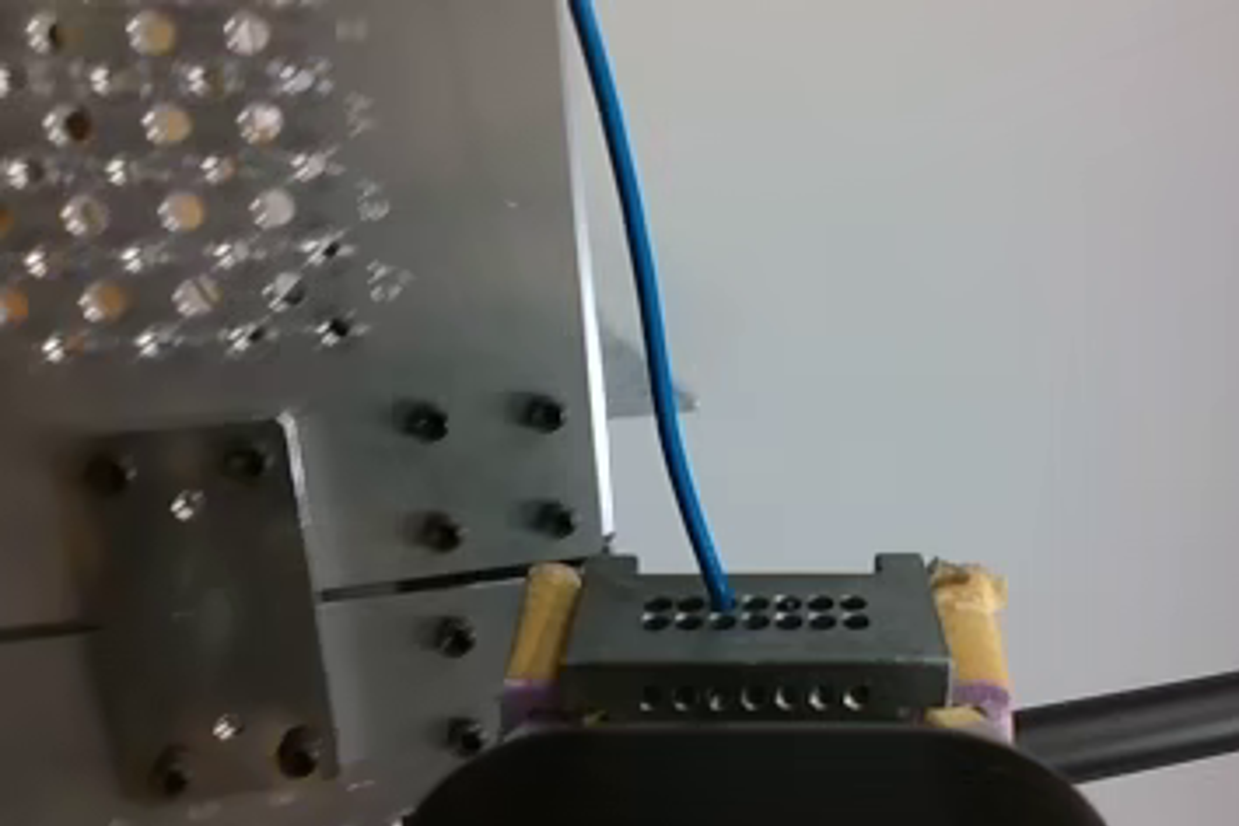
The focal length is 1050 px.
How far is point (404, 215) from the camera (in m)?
0.26
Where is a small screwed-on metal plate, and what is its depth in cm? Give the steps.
Position in the image: (208, 670)
Edges: (178, 430), (227, 791)
Size in the image = sqrt((227 - 178)^2 + (791 - 430)^2) = 364 px
Physical size ≈ 9.5 cm
Depth = focal length * physical size / size in the image = 1050 * 9.5 / 364 = 27.4 cm
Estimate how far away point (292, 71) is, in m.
0.25
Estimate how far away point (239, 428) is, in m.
0.26
